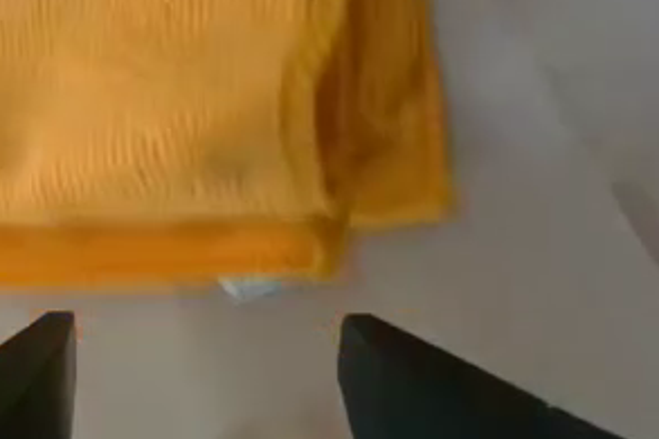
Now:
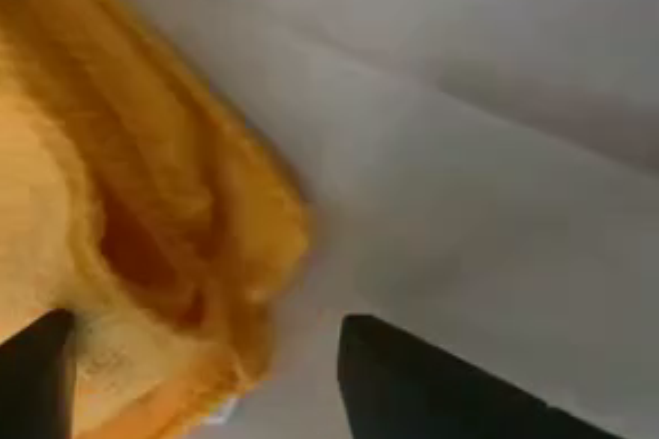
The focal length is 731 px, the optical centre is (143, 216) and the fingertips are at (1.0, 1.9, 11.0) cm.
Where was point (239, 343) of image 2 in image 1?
[326, 242]
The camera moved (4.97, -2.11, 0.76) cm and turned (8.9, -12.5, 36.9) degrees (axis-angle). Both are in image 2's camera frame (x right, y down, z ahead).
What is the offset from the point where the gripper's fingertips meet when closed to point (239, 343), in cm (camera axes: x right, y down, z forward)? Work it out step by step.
Same point in image 1: (326, 242)
Lens distortion: small
Corrected for the turn = (326, 242) rotated by (-8.9, 12.5, -36.9) degrees = (512, 177)
Parallax in x = 512 - 239 = 273 px
Pixels from centre = 512 - 143 = 369 px
Depth = (focal length * move right - pixels from centre * move ahead) / parallax = (731 * 4.97 - 369 * 0.76) / 273 = (3633.07 - 280.44) / 273 = 3352.63 / 273 = 12.3 cm
Right of the camera = (x - centre x) * depth / focal length = (239 - 143) * 12.3 / 731 = 1.6 cm
Down from the camera = (y - centre y) * depth / focal length = (343 - 216) * 12.3 / 731 = 2.1 cm
From the fingertips = (right, down, depth) - fingertips = (1.6, 2.1, 12.3) - (1.0, 1.9, 11.0) = (0.6, 0.2, 1.3) cm
If I closed now, would that point be between the fingertips? maybe
